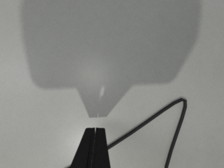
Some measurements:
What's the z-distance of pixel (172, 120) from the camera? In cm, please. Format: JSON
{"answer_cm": 14}
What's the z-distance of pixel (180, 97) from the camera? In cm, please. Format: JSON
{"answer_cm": 14}
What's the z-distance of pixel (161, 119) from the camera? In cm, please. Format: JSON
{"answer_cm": 14}
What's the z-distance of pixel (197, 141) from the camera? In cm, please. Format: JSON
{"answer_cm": 15}
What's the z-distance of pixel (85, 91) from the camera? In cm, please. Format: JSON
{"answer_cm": 13}
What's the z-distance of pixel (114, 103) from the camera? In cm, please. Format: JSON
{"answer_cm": 14}
